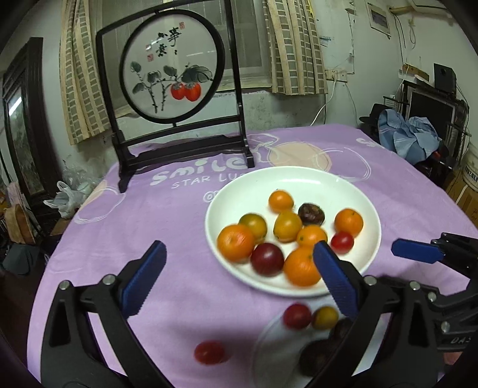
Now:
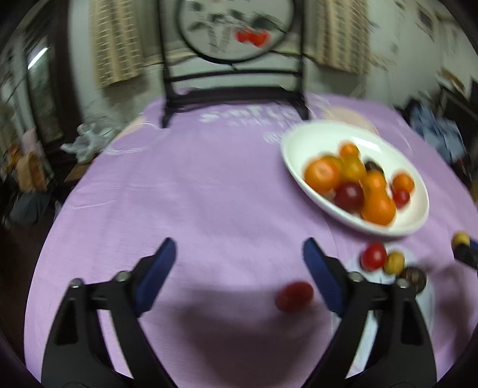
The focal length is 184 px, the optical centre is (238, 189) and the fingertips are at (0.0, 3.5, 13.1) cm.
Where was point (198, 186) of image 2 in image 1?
[140, 255]
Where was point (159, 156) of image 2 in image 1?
[113, 225]
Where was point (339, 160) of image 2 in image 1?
[261, 218]
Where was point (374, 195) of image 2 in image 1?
[291, 257]
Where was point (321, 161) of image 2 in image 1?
[230, 230]
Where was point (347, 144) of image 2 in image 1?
[277, 195]
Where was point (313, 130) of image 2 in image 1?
[243, 185]
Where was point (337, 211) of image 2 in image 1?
[249, 280]
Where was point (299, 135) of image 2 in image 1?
[225, 195]
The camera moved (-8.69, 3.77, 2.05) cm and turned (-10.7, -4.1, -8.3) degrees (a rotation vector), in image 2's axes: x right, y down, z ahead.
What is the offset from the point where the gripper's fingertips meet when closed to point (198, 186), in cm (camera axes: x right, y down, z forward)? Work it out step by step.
Same point in image 1: (140, 255)
Lens distortion: too large to triangulate
Estimated depth ~ 24.1 cm
Right of the camera ~ -5.4 cm
Down from the camera ~ -0.4 cm
Offset = (right, down, depth) - fingertips = (-5.4, -0.4, 24.1) - (0.0, 3.5, 13.1) = (-5.4, -3.9, 11.0) cm
Would closing now pinch that exact spot? no
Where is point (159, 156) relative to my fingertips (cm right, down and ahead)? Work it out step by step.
Same point in image 1: (113, 225)
Lens distortion: too large to triangulate
Estimated depth ~ 29.2 cm
Right of the camera ~ -13.7 cm
Down from the camera ~ -5.7 cm
Offset = (right, down, depth) - fingertips = (-13.7, -5.7, 29.2) - (0.0, 3.5, 13.1) = (-13.7, -9.2, 16.1) cm
Would closing now pinch that exact spot? no
